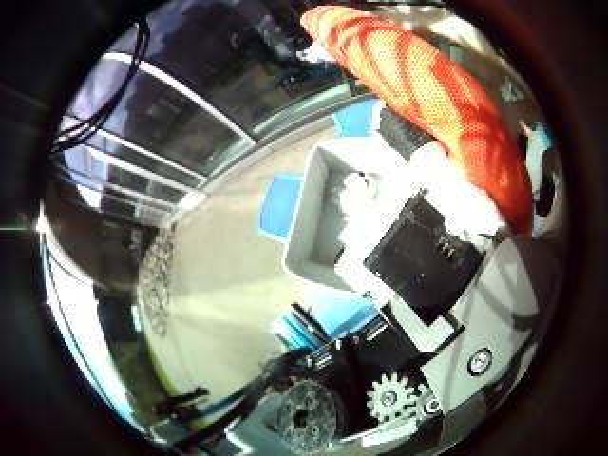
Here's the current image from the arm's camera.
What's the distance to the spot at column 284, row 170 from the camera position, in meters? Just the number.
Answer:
1.6
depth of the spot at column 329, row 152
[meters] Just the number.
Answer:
0.4
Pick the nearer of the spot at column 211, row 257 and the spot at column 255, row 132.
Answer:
spot at column 255, row 132
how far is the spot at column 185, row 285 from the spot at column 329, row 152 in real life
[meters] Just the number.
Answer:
3.5
